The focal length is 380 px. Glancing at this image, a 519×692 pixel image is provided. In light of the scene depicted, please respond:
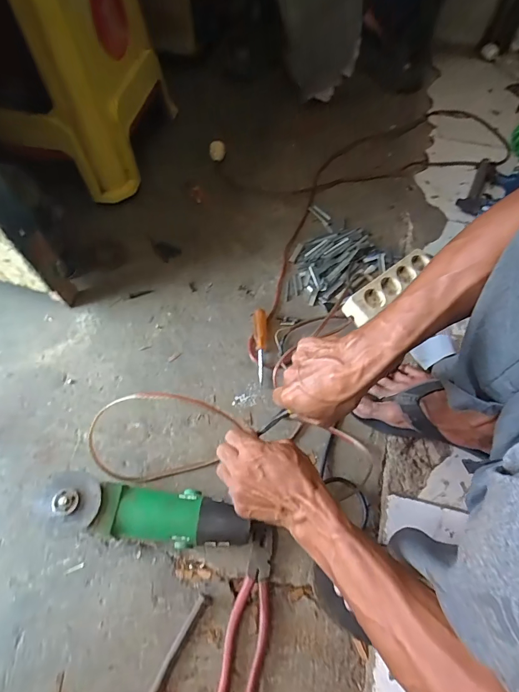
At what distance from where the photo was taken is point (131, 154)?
775mm

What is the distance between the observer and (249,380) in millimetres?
644

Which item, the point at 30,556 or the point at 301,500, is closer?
the point at 301,500

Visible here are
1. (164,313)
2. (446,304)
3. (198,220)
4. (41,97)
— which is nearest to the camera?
(446,304)

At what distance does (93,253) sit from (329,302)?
45.3 cm

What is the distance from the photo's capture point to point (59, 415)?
0.599m

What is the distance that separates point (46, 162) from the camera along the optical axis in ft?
2.305

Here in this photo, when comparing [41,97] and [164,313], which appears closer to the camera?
[164,313]

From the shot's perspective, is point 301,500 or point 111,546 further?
point 111,546

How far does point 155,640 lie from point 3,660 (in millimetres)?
178

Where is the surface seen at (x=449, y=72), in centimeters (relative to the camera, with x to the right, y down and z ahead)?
(54.9, -78.8, 110.6)

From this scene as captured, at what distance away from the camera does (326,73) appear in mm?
1067

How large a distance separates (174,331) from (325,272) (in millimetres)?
311

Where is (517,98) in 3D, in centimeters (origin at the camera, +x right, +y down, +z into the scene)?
(72.2, -69.4, 107.4)

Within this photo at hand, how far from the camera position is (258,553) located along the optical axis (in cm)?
51.3

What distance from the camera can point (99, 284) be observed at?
2.344 ft

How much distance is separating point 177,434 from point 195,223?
0.438 meters

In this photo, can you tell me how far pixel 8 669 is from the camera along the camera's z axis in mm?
454

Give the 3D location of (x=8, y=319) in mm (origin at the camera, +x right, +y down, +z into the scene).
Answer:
(-441, -48, 677)

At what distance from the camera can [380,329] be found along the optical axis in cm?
39.0

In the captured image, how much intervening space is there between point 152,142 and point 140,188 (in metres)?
0.187

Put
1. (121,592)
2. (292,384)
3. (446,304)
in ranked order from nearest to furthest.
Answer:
(446,304), (292,384), (121,592)

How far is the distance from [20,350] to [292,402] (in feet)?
1.623
